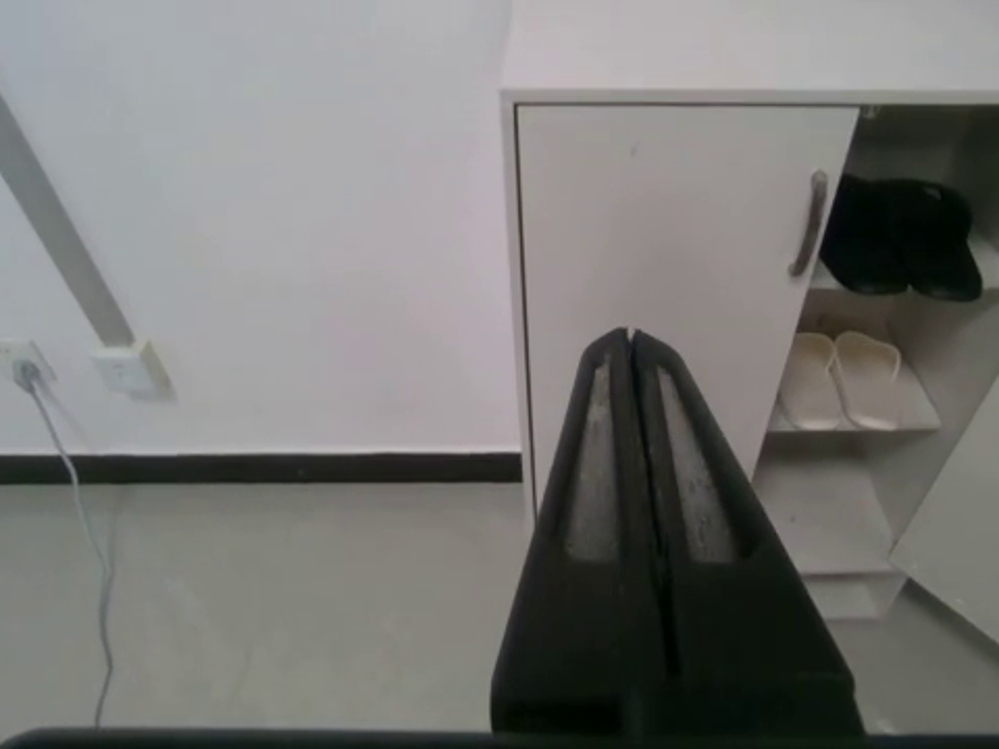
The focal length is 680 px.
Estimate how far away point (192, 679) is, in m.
1.040
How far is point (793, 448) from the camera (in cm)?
116.3
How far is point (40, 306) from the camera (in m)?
1.007
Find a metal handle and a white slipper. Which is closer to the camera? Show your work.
Metal handle: pixel (818, 175), depth ≈ 56.3 cm
White slipper: pixel (864, 356), depth ≈ 96.0 cm
Comparison: 56.3 < 96.0
Closer to the camera: metal handle
